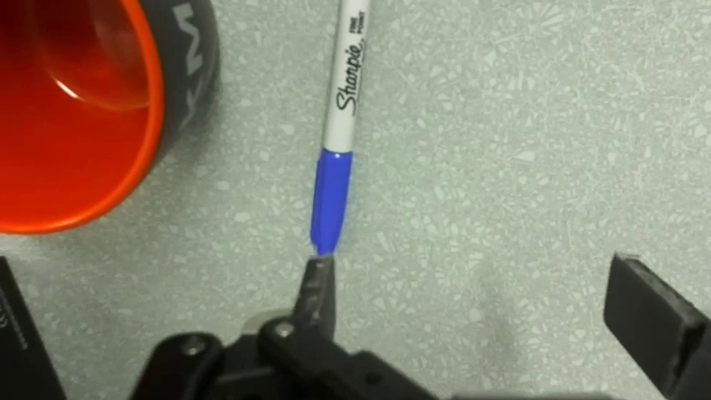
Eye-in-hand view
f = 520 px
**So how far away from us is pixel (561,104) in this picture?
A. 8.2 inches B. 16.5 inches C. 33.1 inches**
A.

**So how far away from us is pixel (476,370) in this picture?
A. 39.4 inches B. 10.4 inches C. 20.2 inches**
B.

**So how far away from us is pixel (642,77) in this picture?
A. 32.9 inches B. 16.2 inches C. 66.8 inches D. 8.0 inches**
D.

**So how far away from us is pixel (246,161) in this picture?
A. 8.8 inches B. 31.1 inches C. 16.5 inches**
A.

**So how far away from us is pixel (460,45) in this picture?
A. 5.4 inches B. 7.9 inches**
B.

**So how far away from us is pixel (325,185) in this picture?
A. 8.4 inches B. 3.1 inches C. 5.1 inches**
A.

